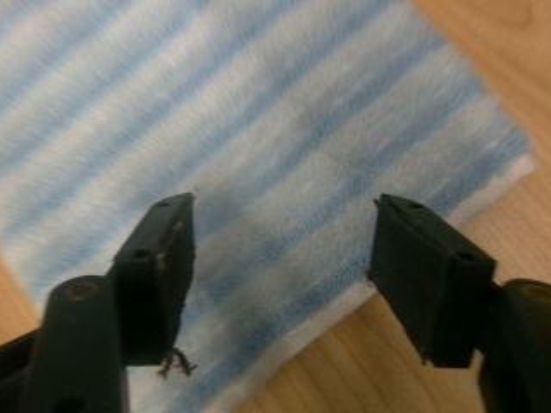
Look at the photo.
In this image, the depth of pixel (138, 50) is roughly 12.5 centimetres.
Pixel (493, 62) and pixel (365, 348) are 10.7 centimetres apart.
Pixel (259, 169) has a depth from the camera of 12.7 centimetres.
